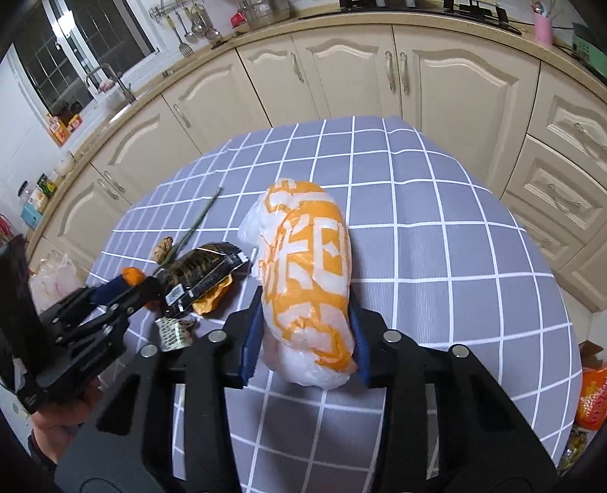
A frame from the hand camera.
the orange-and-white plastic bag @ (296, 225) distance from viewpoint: 11.3 centimetres.
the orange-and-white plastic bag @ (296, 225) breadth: 3.9 centimetres.
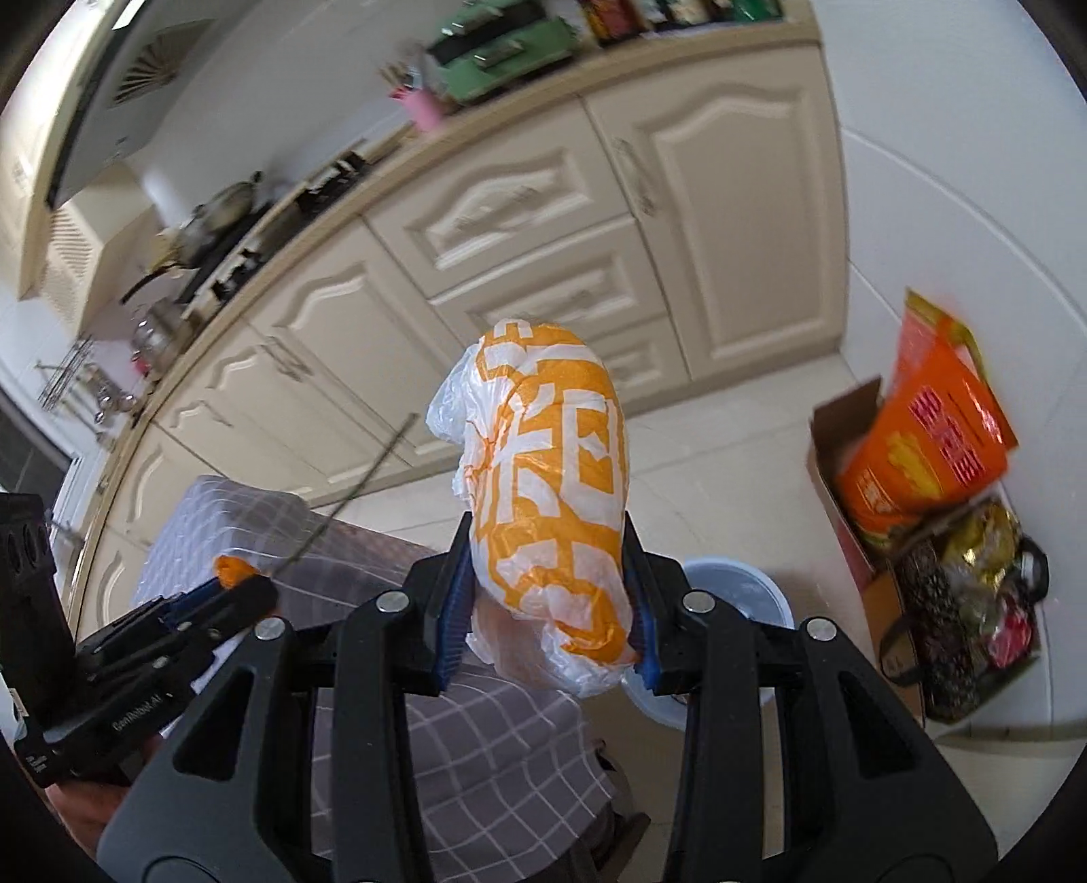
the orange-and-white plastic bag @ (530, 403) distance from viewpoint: 11.7 centimetres.
